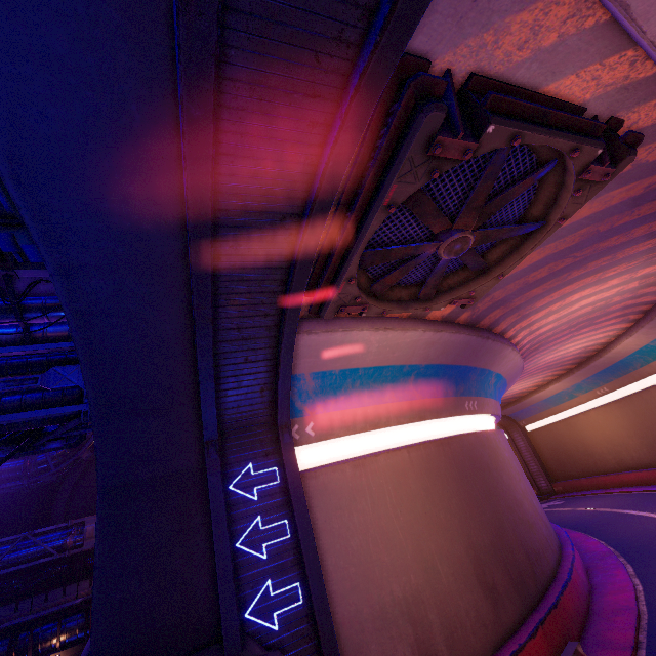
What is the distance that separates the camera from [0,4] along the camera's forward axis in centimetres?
346

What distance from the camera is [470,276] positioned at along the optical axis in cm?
995

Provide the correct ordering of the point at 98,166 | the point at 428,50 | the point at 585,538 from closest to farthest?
the point at 428,50, the point at 98,166, the point at 585,538

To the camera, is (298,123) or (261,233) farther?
(261,233)

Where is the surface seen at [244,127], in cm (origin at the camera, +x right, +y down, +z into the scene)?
(-121, -290, 475)

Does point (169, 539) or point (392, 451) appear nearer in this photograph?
point (169, 539)

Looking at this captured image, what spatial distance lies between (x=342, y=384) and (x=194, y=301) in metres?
6.10

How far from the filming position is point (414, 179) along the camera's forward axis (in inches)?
221

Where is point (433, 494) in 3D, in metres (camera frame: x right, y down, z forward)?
(3.88, 6.15, 12.12)

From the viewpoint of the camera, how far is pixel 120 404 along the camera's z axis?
334 inches

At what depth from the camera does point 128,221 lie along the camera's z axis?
6137 mm

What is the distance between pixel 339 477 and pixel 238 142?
9.83 m

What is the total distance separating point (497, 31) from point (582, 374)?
3650cm

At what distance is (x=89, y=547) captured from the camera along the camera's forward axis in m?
23.8

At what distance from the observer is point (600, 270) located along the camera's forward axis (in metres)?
14.3

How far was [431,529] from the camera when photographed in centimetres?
1126

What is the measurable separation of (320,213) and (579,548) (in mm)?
26417

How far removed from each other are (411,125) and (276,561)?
33.2 ft

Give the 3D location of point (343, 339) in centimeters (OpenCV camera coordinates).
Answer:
(50, 37, 1035)

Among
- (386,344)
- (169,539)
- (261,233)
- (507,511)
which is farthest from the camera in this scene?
(507,511)

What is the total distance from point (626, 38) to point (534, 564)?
55.4 ft

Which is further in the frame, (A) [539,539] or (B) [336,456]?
(A) [539,539]

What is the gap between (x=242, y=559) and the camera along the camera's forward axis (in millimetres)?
8344
